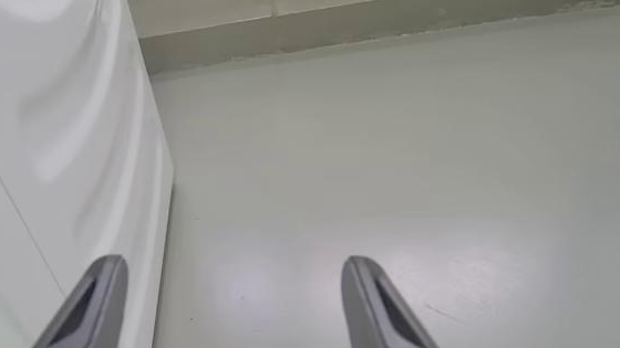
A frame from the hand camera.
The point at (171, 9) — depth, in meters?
Around 1.107 m.
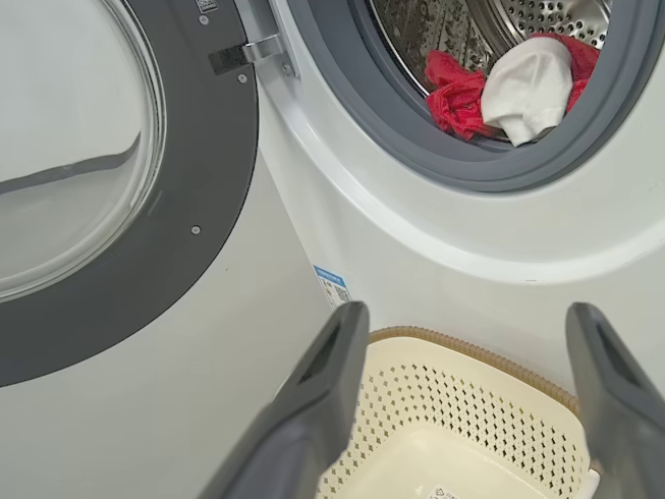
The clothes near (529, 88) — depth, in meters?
Around 0.404 m.
